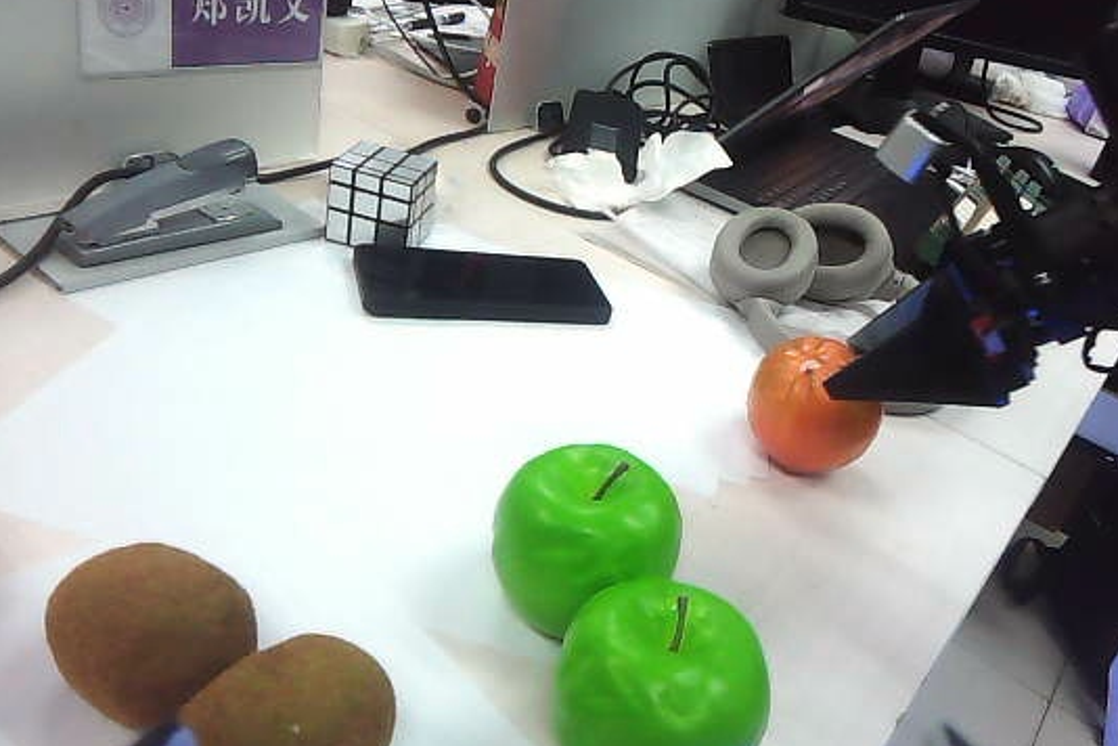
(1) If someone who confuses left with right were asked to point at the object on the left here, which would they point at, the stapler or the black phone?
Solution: The black phone.
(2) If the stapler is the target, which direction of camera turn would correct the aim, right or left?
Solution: Left.
